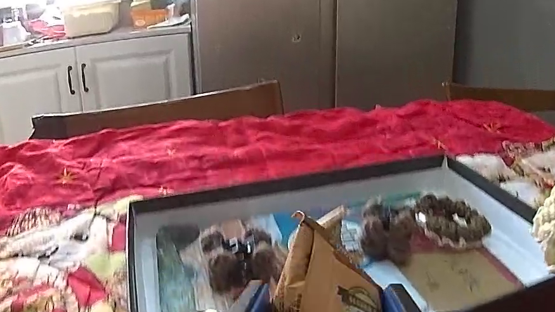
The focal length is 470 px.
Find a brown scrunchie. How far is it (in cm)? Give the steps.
Pixel: (388, 229)
Edges: (382, 259), (391, 208)
Apparent size = sqrt((391 - 382)**2 + (259 - 208)**2) = 52 px
Physical size ~ 4.2 cm
Distance = focal length * physical size / apparent size = 470 * 4.2 / 52 = 38.0 cm
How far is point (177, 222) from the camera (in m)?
0.395
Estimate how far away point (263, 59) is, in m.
1.462
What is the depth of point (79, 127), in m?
0.749
